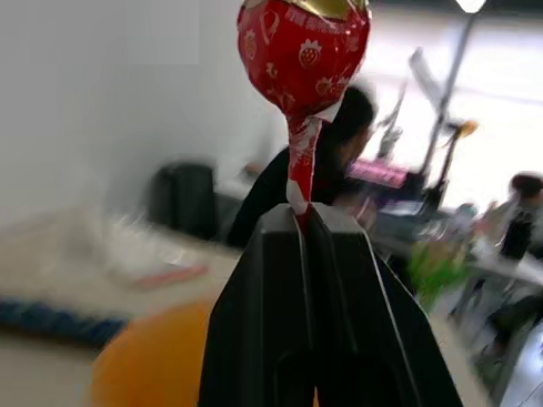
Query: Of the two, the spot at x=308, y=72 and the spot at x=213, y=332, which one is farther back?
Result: the spot at x=308, y=72
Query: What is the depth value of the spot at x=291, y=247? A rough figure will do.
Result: approx. 3 inches
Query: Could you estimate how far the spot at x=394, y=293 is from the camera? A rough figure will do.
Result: approx. 3 inches
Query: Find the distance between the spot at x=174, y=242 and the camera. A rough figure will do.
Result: approx. 31 inches
